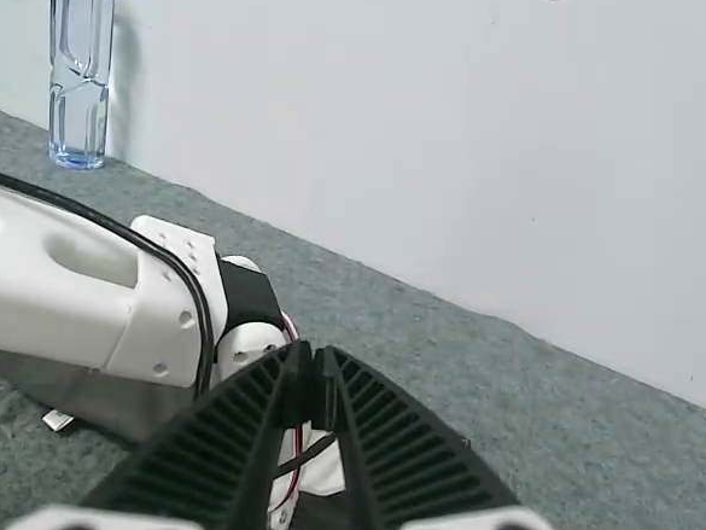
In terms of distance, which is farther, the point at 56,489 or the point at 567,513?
the point at 567,513

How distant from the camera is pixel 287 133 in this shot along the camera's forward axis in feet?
2.095

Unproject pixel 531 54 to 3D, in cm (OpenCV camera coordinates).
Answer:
(17.3, -20.3, 52.4)

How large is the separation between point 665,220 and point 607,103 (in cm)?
13.1

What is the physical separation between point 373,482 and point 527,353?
0.492m

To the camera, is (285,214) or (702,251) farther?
(285,214)

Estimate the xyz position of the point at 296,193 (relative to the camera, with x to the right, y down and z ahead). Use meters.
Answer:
(-0.070, -0.088, 0.667)

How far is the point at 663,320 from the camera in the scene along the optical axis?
1.912 feet

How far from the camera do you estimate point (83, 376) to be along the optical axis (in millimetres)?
392

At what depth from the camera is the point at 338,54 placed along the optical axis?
58.4 cm

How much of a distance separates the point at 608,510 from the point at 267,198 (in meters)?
0.485

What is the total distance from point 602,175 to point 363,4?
299mm

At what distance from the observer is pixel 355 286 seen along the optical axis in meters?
0.566

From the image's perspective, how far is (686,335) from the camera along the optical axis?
580 mm

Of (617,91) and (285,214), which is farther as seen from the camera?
(285,214)

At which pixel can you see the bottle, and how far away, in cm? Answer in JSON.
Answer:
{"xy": [81, 68], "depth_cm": 62.8}

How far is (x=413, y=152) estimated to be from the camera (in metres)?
0.599

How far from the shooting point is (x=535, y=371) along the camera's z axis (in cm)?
52.4
